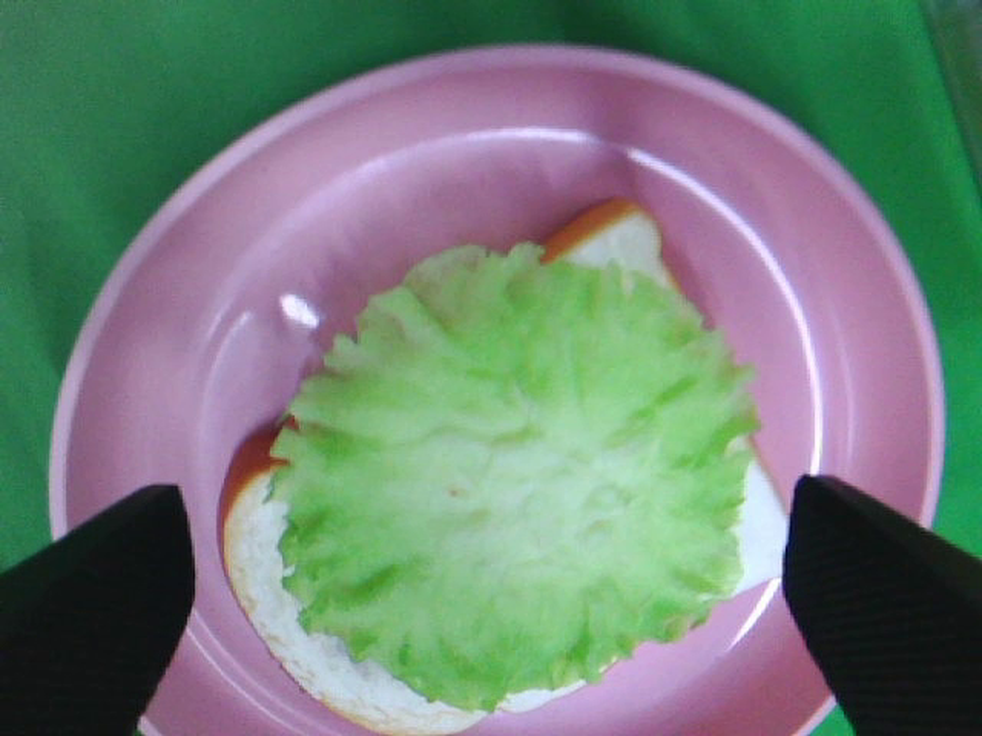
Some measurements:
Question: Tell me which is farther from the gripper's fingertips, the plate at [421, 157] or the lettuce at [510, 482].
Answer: plate

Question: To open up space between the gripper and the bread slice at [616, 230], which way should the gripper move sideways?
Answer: left

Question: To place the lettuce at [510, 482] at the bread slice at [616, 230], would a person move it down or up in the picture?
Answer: up

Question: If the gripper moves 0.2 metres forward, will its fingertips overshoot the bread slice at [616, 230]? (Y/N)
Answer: Y

